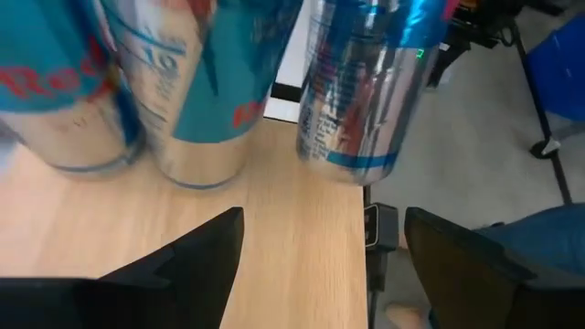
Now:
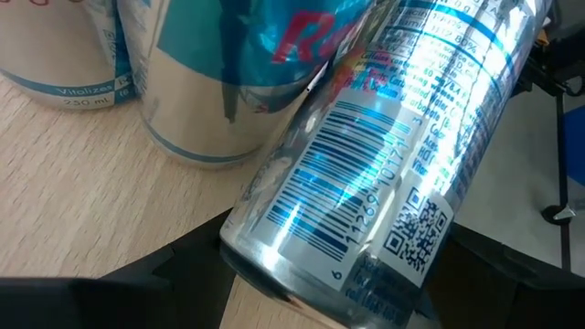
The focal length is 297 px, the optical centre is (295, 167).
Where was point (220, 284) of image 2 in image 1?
on the gripper
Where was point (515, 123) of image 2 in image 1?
[484, 74]
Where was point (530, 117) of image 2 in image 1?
[496, 65]
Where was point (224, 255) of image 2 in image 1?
on the gripper
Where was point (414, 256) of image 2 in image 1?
moved
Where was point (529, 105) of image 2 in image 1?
[492, 54]
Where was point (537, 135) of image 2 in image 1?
[507, 80]
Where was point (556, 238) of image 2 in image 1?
[549, 171]
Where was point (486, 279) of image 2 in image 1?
on the gripper
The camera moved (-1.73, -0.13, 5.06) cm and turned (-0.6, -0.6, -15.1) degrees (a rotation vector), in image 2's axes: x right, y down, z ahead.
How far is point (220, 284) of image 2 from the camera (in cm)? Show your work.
In image 1: it moves with the camera, so can't triangulate
Estimated depth ≈ 8.4 cm
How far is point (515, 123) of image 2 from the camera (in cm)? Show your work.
In image 1: (484, 74)
Lens distortion: small
Corrected for the turn = (484, 74) rotated by (0.6, 0.6, 15.1) degrees = (507, 123)
Parallax in x = 507 - 515 = -8 px, too small to triangulate
Estimated depth ≈ 176.5 cm
